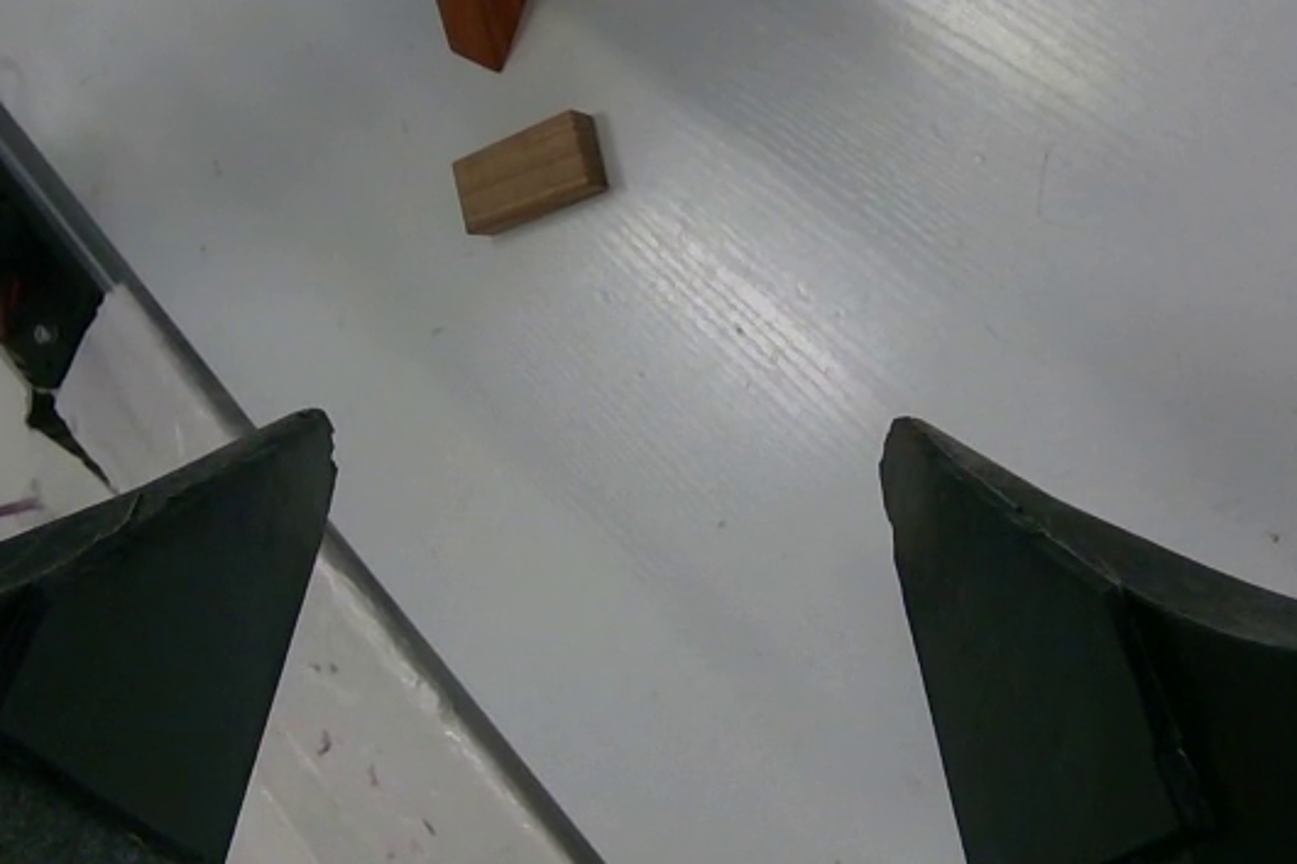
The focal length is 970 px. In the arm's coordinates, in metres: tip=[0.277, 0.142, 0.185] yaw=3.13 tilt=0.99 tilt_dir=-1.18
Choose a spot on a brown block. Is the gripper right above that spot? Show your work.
Brown block: pixel (539, 172)
Where the gripper would land: (921, 376)
Error right in the picture: about -0.135 m
Error up in the picture: about 0.071 m
Picture right, in the arm's axes = (cos(yaw), sin(yaw)) = (cos(3.13), sin(3.13)) = (-1.000, 0.012)
Picture up, in the arm's axes = (-sin(yaw), cos(yaw)) = (-0.012, -1.000)
Move = error right * picture right + error up * picture up = -0.135 * (-1.000, 0.012) + 0.071 * (-0.012, -1.000) = (0.134, -0.073) m
New position = tip + move = (0.277, 0.142) + (0.134, -0.073) = (0.411, 0.069) m
Length of the move = sqrt(0.134^2 + (-0.073)^2) = 0.153 m
Lined up (within 0.02 m)? 0.153 >= 0.02, so no
